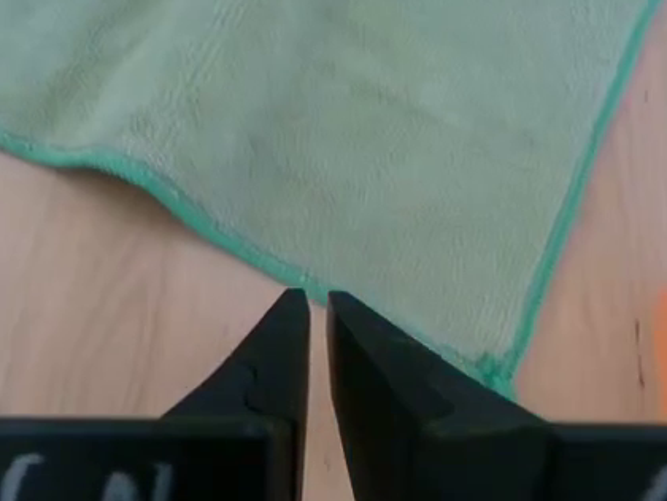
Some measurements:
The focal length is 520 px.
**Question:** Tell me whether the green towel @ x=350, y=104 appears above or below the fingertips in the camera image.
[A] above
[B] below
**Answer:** [A]

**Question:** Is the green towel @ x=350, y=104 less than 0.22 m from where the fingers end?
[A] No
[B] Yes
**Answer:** [B]

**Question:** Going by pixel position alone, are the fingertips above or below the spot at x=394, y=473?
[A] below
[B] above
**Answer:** [B]

